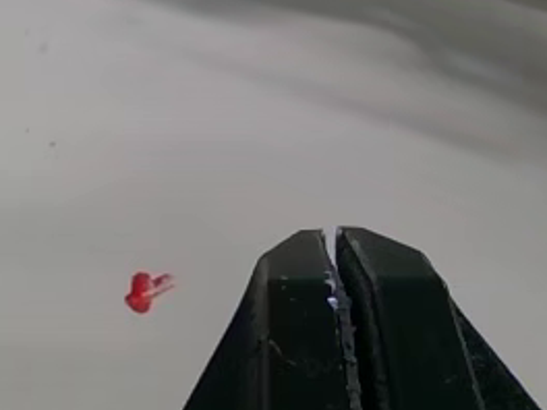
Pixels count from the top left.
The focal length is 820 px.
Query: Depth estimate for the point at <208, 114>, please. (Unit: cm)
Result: 26.4 cm
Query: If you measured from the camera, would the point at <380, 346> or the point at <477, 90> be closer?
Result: the point at <380, 346>
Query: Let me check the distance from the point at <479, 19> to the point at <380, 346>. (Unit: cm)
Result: 26.7 cm
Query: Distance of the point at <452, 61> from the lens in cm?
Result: 29.3 cm
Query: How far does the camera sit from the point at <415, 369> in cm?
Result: 6.7 cm
